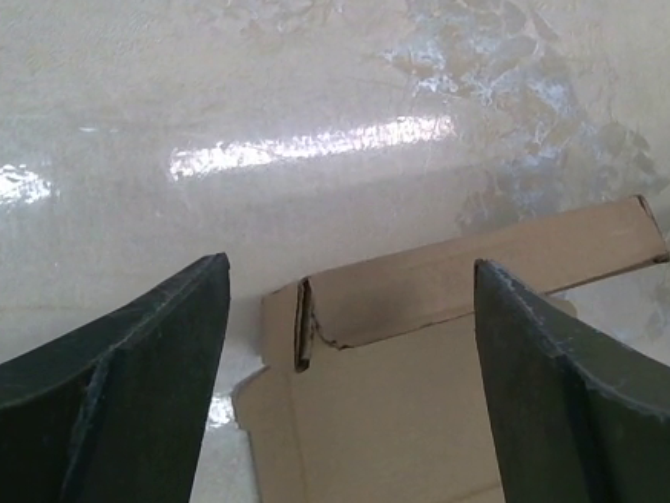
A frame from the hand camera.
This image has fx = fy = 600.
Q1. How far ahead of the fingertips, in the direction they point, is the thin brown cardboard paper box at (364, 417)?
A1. Approx. 1.1cm.

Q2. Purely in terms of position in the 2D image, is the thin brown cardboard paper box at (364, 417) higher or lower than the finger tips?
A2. Lower.

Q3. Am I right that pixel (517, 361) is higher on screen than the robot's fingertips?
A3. No.

